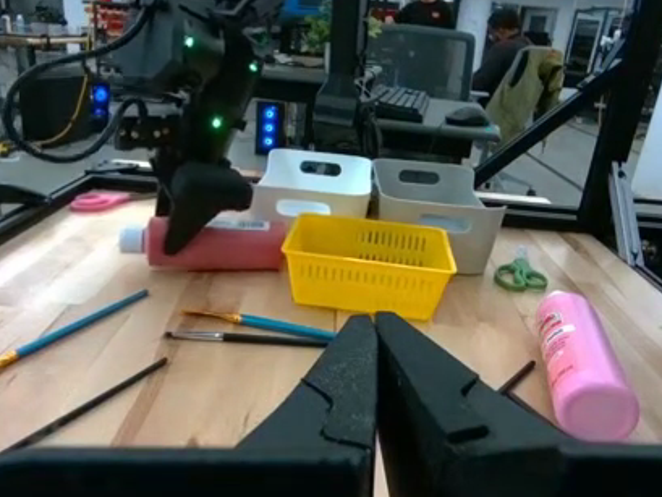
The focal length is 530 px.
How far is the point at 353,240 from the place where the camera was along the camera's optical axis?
538 mm

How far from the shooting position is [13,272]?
48.4cm

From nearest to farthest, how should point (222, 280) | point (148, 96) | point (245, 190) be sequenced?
point (148, 96), point (245, 190), point (222, 280)

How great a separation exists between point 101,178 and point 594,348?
655 mm

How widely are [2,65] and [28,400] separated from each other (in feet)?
14.54

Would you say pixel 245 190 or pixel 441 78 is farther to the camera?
pixel 441 78

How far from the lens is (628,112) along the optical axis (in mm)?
682

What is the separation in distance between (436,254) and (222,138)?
0.753ft

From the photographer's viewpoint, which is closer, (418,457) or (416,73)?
(418,457)

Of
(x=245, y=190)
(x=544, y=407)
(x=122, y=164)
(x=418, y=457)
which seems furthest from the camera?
(x=122, y=164)

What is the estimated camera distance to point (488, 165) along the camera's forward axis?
2.369 ft

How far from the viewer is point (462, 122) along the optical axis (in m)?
1.15

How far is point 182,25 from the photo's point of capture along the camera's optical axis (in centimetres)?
39.0

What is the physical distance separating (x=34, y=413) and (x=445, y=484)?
33.1cm

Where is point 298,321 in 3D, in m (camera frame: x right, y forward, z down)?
(-0.028, 0.450, 0.062)

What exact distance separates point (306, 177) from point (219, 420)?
38.7 cm

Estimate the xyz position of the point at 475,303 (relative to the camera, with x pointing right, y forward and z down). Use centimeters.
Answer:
(14.0, 51.4, 5.3)

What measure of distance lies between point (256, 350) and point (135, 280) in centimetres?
16.3

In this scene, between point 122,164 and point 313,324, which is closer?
point 313,324

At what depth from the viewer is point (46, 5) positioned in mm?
3917

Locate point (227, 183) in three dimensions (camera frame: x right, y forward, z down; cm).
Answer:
(-9.1, 45.5, -5.7)

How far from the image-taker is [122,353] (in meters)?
0.38

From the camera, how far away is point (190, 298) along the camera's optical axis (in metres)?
0.47
